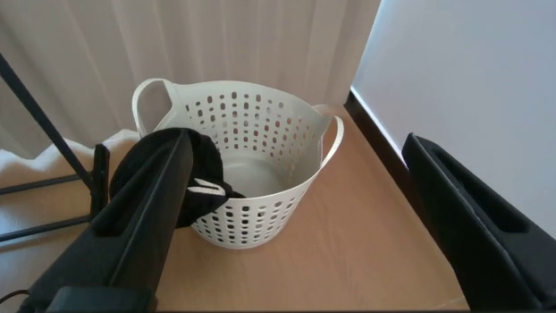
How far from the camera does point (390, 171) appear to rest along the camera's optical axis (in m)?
1.05

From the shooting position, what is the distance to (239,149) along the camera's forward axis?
971 mm

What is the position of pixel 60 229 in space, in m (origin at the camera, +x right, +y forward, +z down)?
(-0.614, 0.807, 0.206)

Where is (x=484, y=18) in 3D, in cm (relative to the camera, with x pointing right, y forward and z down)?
(44.7, 61.9, -29.8)

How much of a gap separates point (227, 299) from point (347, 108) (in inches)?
34.70

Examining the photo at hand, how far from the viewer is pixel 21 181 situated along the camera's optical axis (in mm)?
900

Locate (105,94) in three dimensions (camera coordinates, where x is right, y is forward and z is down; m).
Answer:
(-0.546, 0.909, -0.197)

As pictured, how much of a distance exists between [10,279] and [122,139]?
502 mm

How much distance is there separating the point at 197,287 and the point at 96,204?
391 millimetres

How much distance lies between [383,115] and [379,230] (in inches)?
15.97

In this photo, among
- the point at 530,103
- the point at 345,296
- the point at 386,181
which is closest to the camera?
the point at 530,103

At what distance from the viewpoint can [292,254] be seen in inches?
32.35

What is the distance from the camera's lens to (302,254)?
0.82 m

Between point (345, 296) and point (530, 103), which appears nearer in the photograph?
point (530, 103)

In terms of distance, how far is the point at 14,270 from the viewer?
72.7 centimetres

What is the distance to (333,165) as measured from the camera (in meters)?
1.05

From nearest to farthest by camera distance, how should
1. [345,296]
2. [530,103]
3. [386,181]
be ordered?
1. [530,103]
2. [345,296]
3. [386,181]

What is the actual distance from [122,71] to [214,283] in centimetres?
64.0

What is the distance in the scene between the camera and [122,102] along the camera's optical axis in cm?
92.6

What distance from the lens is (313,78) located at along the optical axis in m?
1.09

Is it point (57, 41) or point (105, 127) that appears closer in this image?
point (57, 41)

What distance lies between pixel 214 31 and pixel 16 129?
25.68 inches

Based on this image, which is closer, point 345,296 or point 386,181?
point 345,296
